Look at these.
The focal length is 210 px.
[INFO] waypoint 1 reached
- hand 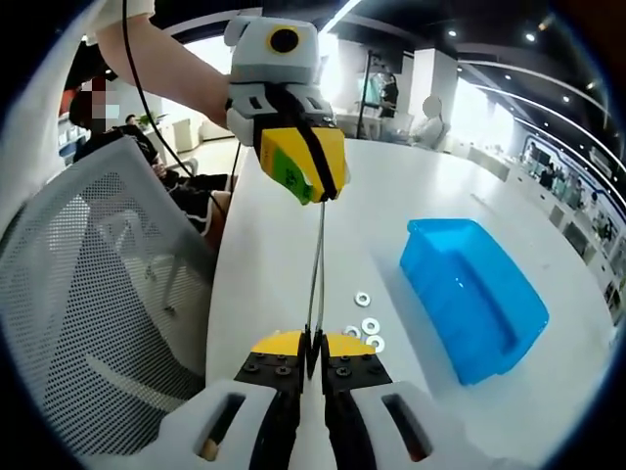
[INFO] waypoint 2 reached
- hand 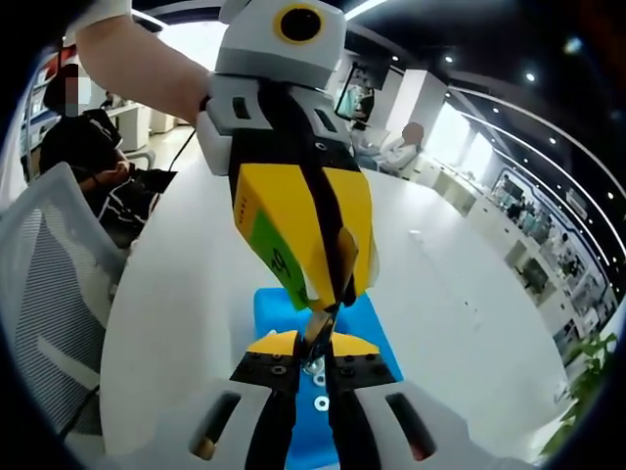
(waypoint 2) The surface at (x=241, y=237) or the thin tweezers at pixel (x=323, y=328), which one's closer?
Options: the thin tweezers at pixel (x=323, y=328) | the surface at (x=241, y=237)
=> the thin tweezers at pixel (x=323, y=328)
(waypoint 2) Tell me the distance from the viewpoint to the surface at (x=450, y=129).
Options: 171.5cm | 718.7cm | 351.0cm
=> 351.0cm
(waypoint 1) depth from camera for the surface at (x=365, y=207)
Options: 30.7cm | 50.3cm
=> 30.7cm
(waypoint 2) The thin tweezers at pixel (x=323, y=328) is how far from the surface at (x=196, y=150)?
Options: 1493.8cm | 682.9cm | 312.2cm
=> 312.2cm
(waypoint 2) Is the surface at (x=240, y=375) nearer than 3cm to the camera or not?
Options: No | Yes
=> No
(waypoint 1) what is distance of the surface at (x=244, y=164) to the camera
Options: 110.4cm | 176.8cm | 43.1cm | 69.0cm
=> 43.1cm
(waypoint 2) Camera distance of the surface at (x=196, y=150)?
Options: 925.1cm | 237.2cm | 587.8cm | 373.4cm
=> 237.2cm
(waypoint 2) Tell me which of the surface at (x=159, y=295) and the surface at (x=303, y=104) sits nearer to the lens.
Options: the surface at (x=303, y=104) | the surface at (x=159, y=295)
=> the surface at (x=303, y=104)
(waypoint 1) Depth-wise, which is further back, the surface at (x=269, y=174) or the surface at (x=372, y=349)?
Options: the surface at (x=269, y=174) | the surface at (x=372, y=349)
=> the surface at (x=269, y=174)
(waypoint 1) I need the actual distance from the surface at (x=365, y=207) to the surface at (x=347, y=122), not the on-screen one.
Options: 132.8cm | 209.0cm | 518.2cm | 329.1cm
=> 209.0cm
